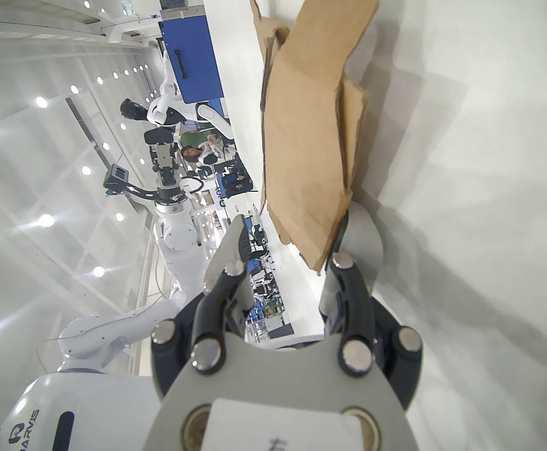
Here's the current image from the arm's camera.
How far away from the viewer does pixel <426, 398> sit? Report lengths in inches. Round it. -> About 4 inches
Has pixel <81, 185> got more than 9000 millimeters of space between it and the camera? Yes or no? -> No
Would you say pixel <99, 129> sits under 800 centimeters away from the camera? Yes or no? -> Yes
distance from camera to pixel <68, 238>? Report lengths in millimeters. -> About 3807 millimeters
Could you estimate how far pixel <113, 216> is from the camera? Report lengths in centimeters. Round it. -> About 513 centimeters
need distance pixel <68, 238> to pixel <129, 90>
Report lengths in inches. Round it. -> About 184 inches
